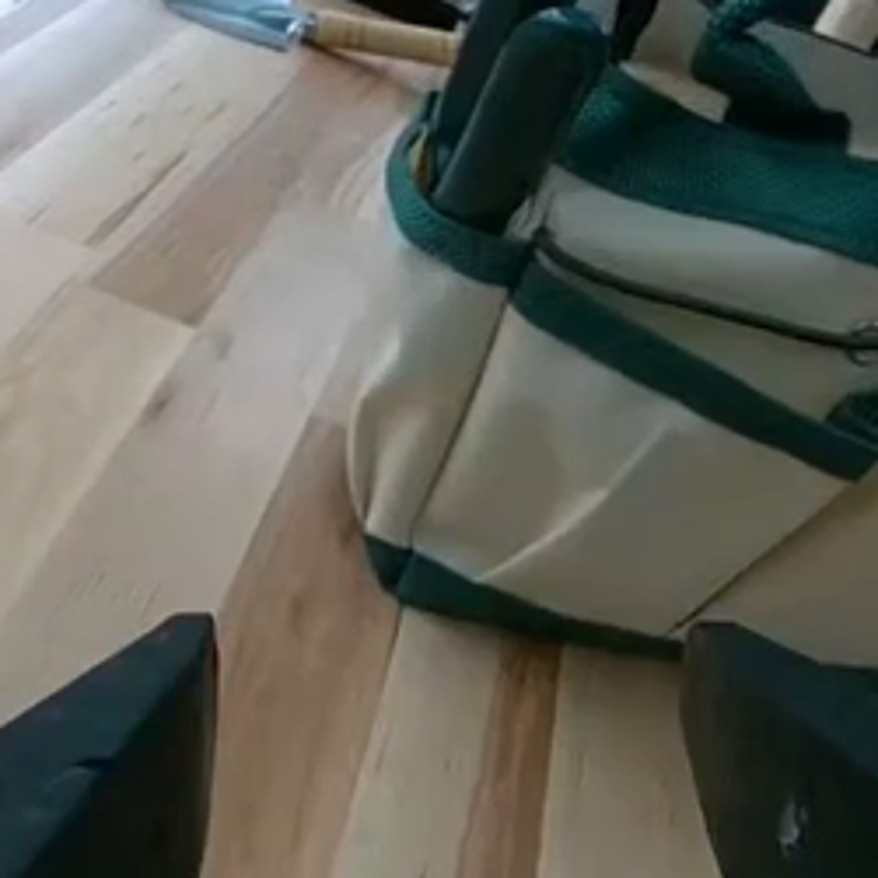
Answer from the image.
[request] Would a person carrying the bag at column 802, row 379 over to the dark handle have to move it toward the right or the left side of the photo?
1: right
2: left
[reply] 2
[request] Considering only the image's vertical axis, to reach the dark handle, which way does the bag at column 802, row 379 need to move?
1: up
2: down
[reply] 1
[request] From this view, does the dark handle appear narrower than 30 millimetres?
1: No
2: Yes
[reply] 2
